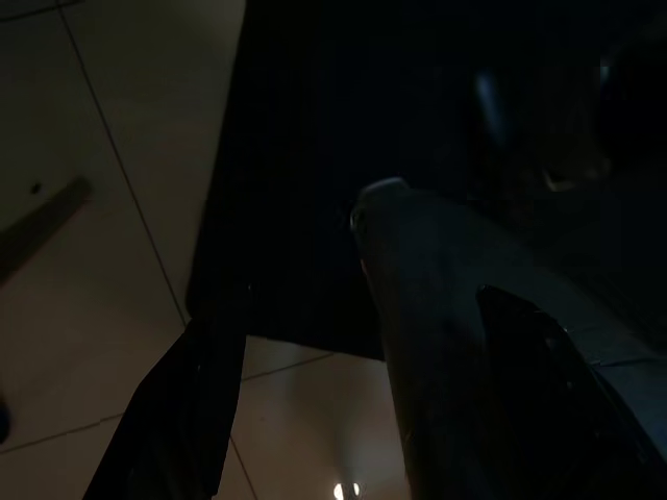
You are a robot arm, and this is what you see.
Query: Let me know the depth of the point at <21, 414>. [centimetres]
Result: 79.5 cm
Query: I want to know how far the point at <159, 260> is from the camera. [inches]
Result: 27.9 in
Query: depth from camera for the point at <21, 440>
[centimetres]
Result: 80.7 cm
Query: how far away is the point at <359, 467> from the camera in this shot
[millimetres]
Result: 890 mm
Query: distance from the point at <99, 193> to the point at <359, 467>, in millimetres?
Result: 722 mm
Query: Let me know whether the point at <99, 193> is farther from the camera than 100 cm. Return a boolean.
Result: False
